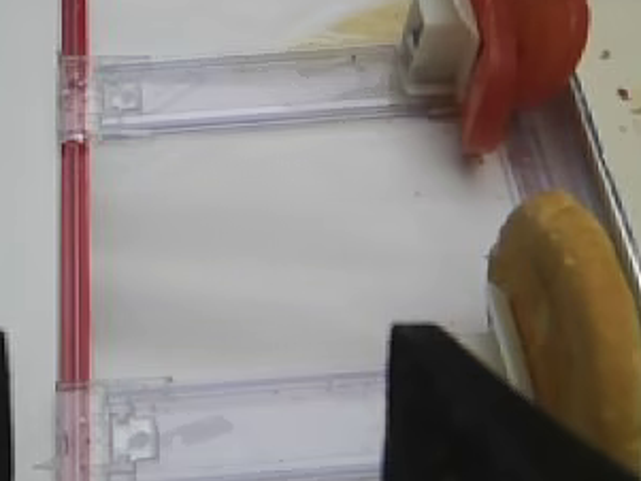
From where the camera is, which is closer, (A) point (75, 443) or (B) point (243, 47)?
(A) point (75, 443)

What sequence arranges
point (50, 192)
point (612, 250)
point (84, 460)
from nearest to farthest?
point (612, 250) → point (84, 460) → point (50, 192)

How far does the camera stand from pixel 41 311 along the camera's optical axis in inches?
13.90

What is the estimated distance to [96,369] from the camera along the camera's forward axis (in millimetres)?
345

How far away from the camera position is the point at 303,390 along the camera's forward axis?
347mm

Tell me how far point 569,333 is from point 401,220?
0.384ft

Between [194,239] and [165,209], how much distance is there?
0.02m

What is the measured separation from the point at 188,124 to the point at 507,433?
0.31 metres

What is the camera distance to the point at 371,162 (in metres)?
0.39

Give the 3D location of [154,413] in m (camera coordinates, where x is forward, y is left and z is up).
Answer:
(0.339, 0.054, -0.056)

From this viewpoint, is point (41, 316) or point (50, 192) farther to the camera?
point (50, 192)

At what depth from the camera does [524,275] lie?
0.30 metres

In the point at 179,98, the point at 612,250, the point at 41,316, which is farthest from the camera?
the point at 179,98

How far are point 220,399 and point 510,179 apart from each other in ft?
0.44

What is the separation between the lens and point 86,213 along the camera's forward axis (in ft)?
1.22

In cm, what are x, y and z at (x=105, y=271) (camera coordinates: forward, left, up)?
(36.2, 7.5, -1.1)

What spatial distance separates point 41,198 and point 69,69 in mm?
61

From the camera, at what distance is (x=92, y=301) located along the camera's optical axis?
0.36m

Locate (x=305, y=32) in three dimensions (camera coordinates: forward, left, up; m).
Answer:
(0.420, 0.006, 0.084)

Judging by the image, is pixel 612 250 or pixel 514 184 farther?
pixel 514 184

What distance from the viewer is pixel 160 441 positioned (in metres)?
0.34

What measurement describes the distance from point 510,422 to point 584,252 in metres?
0.18

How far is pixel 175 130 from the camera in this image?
0.39m
